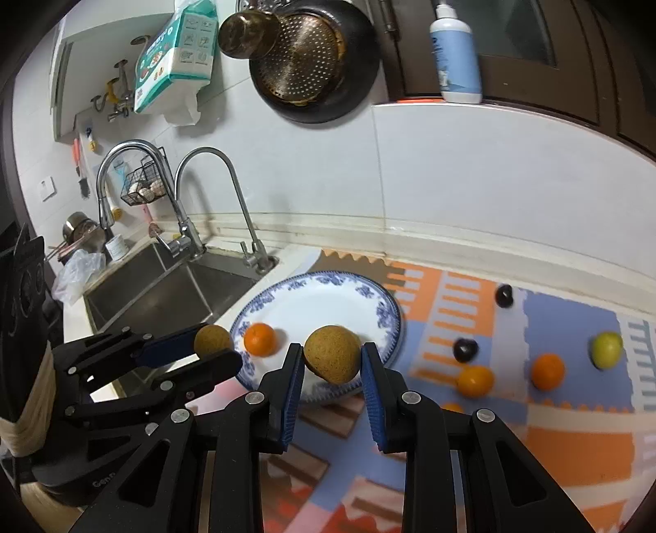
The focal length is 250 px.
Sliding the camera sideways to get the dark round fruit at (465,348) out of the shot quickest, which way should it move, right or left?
left

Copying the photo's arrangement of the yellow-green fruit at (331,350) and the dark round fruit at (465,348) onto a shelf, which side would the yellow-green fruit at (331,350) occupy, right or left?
left

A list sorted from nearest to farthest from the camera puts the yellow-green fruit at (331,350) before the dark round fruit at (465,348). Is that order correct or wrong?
correct

